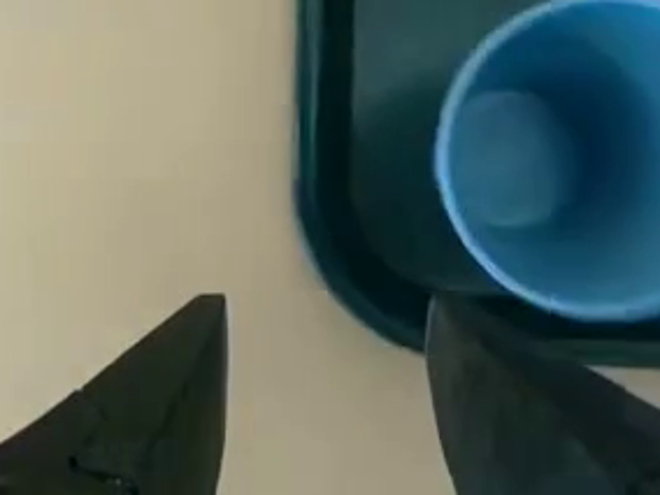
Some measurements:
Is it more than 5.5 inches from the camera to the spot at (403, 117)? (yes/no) yes
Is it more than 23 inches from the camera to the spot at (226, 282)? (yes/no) no
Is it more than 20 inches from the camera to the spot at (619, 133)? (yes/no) no
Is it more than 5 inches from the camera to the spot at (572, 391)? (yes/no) no
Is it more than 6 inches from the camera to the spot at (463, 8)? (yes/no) yes
